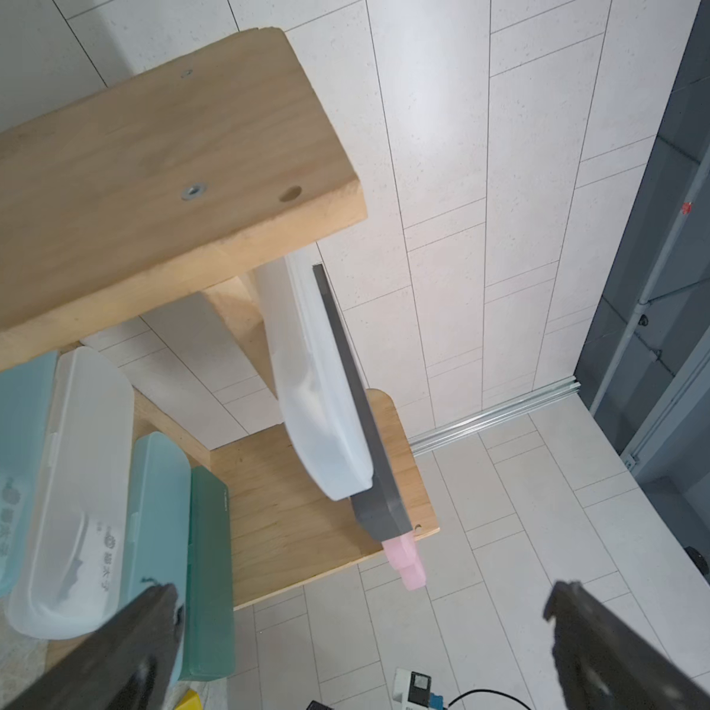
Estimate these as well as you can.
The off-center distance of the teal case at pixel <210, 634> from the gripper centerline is 148 millimeters left.
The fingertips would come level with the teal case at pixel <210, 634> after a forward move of 171 millimeters.
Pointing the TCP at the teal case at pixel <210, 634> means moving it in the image down.
